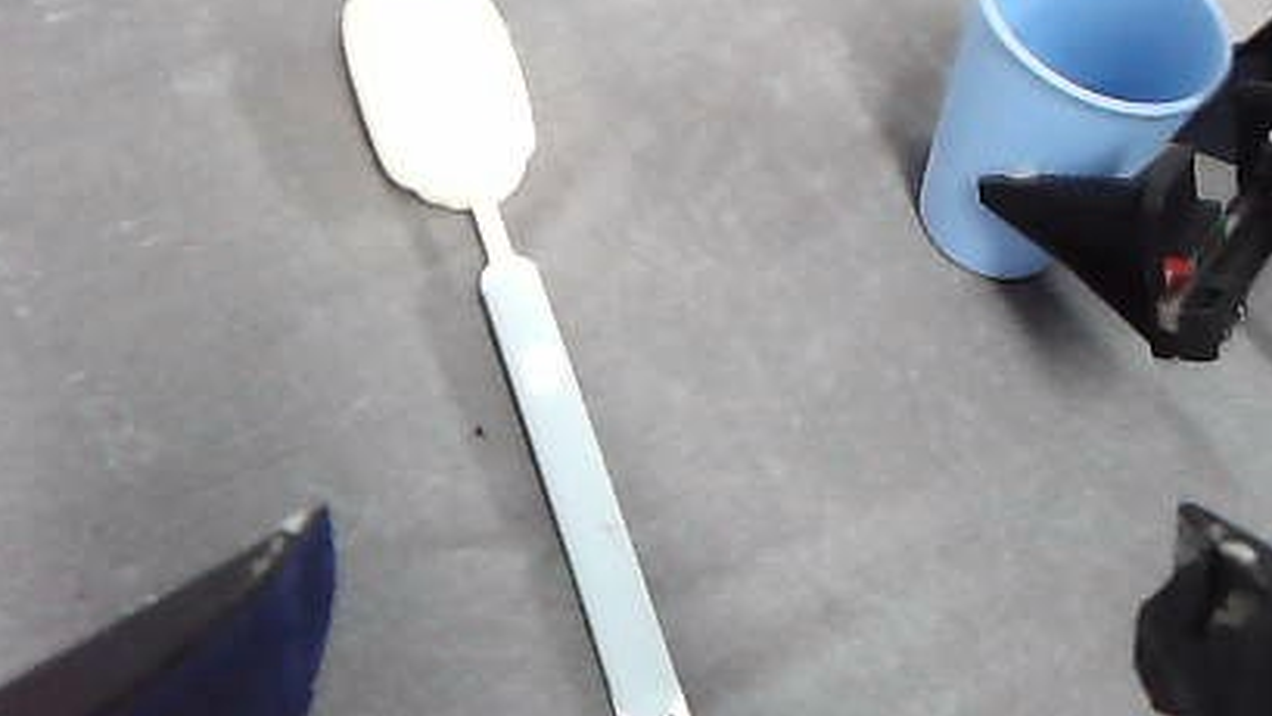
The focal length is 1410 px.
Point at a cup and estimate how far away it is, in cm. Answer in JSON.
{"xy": [1093, 45], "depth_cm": 48.3}
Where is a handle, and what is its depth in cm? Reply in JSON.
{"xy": [645, 689], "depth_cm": 39.2}
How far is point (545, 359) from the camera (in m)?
0.44
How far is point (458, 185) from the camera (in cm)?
46.9
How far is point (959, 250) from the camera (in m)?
0.51
